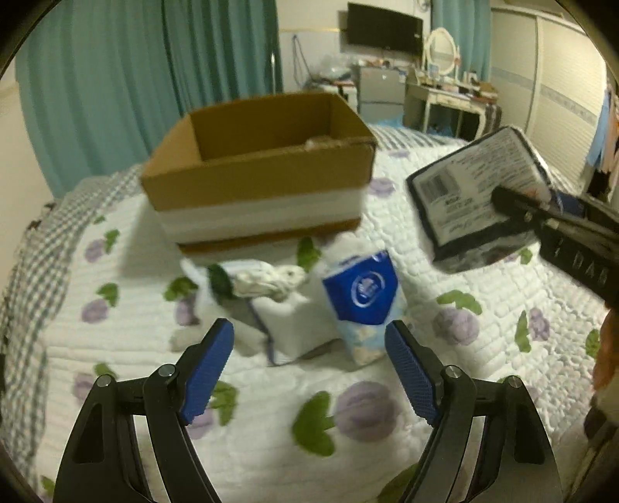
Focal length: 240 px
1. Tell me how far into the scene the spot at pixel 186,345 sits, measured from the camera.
19.2 cm
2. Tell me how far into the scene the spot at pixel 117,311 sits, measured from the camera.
20.3 cm
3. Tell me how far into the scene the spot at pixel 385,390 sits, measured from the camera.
14.5 cm
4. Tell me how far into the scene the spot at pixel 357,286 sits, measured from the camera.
15.7 cm
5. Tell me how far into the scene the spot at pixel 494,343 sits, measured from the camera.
16.0 cm
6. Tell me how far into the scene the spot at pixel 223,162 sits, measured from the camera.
16.9 cm
